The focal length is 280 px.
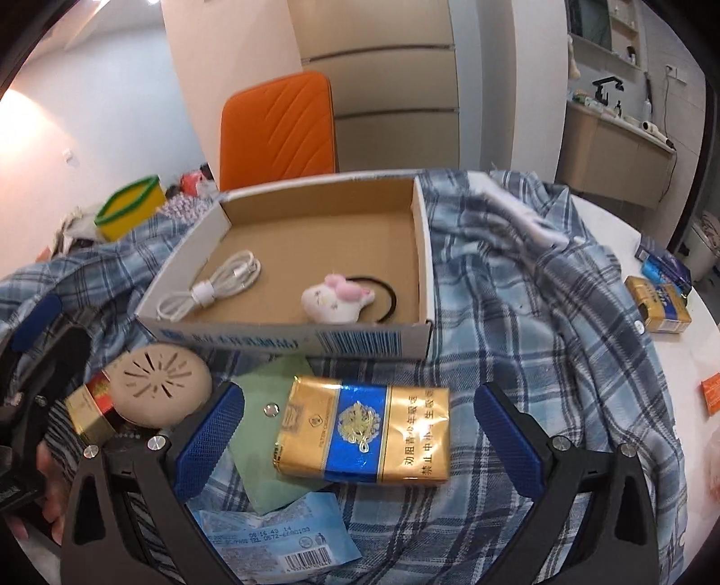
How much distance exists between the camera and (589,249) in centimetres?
18.4

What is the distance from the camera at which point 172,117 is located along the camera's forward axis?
195.5cm

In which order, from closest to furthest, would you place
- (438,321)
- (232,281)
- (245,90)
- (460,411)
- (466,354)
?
(460,411)
(466,354)
(438,321)
(232,281)
(245,90)

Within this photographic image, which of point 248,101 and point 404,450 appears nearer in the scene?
point 404,450

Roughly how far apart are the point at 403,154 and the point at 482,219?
2.686 ft

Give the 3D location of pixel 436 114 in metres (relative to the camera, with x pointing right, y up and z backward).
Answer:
(0.265, 0.661, -0.773)

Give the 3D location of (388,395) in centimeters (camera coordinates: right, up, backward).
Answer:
(1.5, -4.7, -13.7)

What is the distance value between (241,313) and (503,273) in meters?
0.225

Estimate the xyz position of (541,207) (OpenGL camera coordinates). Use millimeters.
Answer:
(211, 112, -258)

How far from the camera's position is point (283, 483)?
122 mm

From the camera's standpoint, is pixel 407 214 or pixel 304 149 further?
pixel 304 149

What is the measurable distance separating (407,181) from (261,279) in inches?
6.88

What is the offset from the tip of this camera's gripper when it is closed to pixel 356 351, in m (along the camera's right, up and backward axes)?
(-0.004, 0.007, -0.042)

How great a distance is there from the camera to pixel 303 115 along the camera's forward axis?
46.3 cm

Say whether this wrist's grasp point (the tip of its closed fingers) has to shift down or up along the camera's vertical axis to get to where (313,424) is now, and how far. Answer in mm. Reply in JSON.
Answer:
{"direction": "down", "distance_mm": 25}

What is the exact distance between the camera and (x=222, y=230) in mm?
304

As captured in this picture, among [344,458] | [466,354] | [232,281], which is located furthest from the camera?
[232,281]

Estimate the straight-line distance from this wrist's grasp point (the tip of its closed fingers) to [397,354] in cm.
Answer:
4.7

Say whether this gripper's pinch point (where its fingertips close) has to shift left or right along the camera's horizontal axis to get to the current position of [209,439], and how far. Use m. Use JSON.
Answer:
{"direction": "left", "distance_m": 0.051}

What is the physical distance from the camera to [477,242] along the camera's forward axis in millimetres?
229

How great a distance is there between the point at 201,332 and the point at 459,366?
0.589ft

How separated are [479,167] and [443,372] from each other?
5.273ft

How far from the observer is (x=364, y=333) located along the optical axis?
0.501 ft

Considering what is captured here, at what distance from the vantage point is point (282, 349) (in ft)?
0.592

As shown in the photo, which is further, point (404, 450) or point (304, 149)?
point (304, 149)

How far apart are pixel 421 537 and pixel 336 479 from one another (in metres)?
0.055

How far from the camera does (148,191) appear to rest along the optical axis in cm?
32.1
